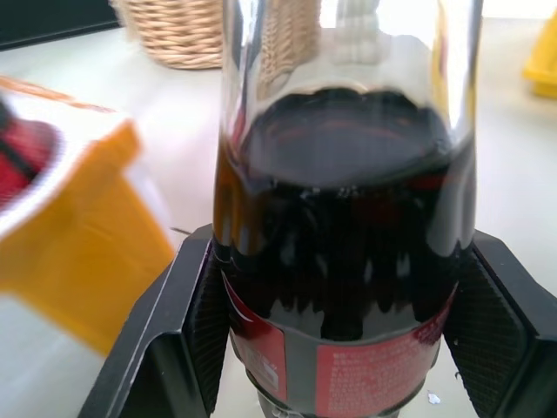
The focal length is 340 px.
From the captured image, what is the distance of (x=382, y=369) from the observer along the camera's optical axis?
60mm

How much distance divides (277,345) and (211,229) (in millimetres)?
30

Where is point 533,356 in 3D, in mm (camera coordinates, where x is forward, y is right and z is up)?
(55, 42, -24)

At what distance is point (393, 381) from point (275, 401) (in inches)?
0.96

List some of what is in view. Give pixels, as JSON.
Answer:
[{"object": "sixth bottle", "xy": [348, 225]}]

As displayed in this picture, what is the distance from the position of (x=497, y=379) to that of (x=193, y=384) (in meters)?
0.06

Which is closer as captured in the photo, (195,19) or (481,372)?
(481,372)

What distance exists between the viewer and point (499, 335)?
6.0 cm

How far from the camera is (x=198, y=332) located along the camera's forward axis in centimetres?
6.2

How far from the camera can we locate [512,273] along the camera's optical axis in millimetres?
64

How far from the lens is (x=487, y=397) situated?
0.06 m

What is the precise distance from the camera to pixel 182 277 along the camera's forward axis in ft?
0.22

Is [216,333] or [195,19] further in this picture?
[195,19]

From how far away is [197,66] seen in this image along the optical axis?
368mm

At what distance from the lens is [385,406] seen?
6.7cm

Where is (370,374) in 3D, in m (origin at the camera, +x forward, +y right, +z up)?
(0.060, 0.017, -0.029)

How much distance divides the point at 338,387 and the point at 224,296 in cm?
2.8

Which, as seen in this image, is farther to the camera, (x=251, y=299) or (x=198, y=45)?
(x=198, y=45)
